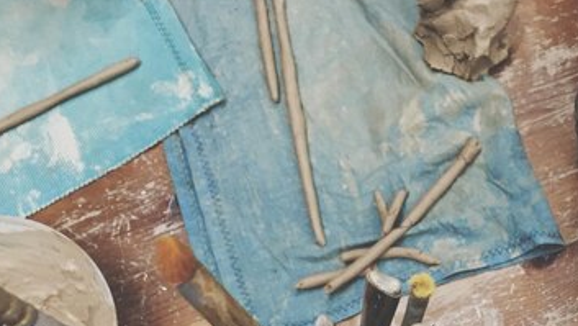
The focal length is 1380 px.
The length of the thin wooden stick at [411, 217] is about 0.138 meters.
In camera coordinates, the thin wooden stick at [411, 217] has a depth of 0.900 meters.
